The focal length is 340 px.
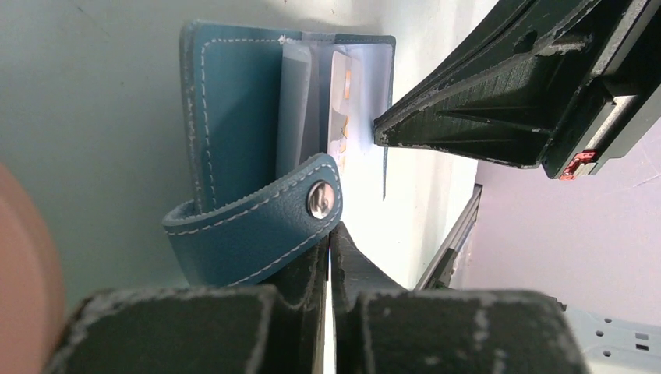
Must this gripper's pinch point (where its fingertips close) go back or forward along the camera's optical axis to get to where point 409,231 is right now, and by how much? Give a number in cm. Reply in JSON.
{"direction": "forward", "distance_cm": 17.3}

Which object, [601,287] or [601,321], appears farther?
[601,287]

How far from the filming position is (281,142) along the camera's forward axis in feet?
0.385

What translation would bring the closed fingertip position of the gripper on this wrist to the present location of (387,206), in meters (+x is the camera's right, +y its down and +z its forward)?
(0.044, -0.004, 0.109)

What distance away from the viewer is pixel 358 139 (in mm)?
164

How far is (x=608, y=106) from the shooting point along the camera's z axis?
0.124 m

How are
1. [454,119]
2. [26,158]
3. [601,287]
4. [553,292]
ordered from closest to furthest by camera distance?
[26,158], [454,119], [601,287], [553,292]

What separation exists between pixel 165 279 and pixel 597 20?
17.1cm

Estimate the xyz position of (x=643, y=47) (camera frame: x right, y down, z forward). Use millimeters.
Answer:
(111, -50, 119)

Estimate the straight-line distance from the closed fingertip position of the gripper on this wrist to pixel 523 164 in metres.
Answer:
0.101

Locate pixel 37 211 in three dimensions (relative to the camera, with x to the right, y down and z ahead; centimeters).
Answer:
(-6.6, 0.5, 7.5)

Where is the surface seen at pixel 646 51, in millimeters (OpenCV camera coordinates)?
(113, -49, 119)

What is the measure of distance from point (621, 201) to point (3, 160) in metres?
0.721

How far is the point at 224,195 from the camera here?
102 mm

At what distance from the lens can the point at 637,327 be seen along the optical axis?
12.22 inches

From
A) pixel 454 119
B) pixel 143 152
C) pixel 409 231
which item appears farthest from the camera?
pixel 409 231

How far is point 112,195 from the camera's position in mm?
88

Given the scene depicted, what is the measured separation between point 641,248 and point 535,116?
0.594m

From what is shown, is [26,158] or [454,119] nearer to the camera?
[26,158]

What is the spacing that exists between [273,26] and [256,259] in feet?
0.285

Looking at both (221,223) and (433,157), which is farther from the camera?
(433,157)

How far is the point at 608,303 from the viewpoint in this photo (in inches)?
24.03

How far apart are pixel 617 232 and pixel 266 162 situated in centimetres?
68.0

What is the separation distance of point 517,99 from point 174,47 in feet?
0.466

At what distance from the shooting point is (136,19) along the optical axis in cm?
8.3

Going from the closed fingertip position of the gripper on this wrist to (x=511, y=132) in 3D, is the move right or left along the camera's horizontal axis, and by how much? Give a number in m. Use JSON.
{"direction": "right", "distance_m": 0.090}

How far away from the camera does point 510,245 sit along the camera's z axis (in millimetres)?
674
